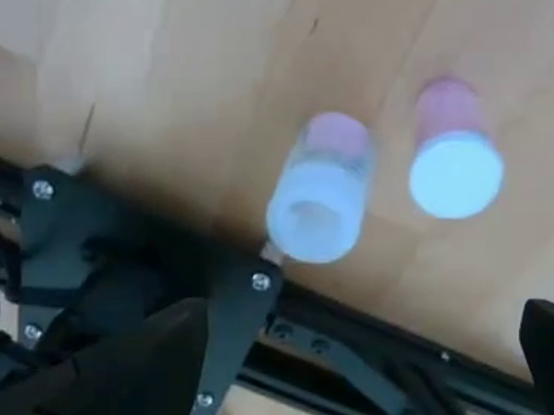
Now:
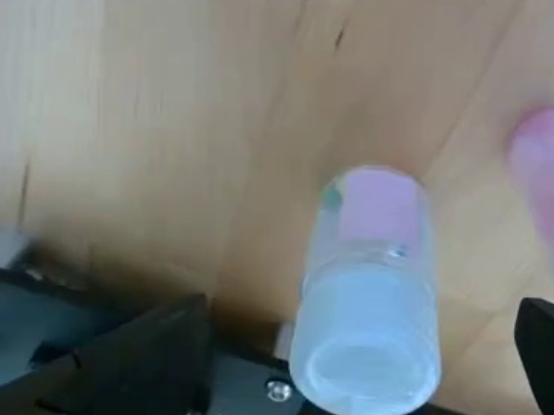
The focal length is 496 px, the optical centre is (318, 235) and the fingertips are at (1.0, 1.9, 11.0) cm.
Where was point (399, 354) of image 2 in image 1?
[334, 210]
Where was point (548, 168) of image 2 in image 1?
[432, 118]
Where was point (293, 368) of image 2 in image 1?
[269, 218]
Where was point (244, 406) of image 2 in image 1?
[235, 295]
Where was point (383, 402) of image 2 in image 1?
[323, 247]
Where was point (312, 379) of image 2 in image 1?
[280, 223]
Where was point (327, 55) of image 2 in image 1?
[306, 36]
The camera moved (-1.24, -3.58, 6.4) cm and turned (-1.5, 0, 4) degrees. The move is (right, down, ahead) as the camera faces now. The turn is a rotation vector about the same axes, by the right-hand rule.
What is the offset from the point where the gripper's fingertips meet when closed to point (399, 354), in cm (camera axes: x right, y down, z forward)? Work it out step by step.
Match in image 1: (334, 210)
Lens distortion: small
Corrected for the turn = (334, 210) rotated by (1.5, 0, -4) degrees = (332, 196)
Disparity in y = 196 - 354 = -158 px
Pixels from centre = 196 - 235 = -39 px
Depth = (focal length × move down - pixels from centre × move ahead) / disparity = (496 × (-3.58) - (-39) × 6.4) / (-158) = (-1775.68 - (-249.6)) / (-158) = -1526.08 / (-158) = 9.7 cm
Right of the camera = (x - centre x) × depth / focal length = (399 - 318) × 9.7 / 496 = 1.6 cm
Down from the camera = (y - centre y) × depth / focal length = (354 - 235) × 9.7 / 496 = 2.3 cm
From the fingertips = (right, down, depth) - fingertips = (1.6, 2.3, 9.7) - (1.0, 1.9, 11.0) = (0.6, 0.4, -1.3) cm
Between the fingers? yes
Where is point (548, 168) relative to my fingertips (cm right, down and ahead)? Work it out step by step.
Match in image 1: (432, 118)
Lens distortion: small
Corrected for the turn = (432, 118) rotated by (1.5, 0, -4) degrees = (424, 96)
Disparity in x = 424 - 548 = -124 px
Pixels from centre = 424 - 318 = 106 px
Depth = (focal length × move right - pixels from centre × move ahead) / disparity = (496 × (-1.24) - 106 × 6.4) / (-124) = (-615.04 - 678.4) / (-124) = -1293.44 / (-124) = 10.4 cm
Right of the camera = (x - centre x) × depth / focal length = (548 - 318) × 10.4 / 496 = 4.8 cm
Down from the camera = (y - centre y) × depth / focal length = (168 - 235) × 10.4 / 496 = -1.4 cm
From the fingertips = (right, down, depth) - fingertips = (4.8, -1.4, 10.4) - (1.0, 1.9, 11.0) = (3.8, -3.3, -0.6) cm
Between the fingers? no
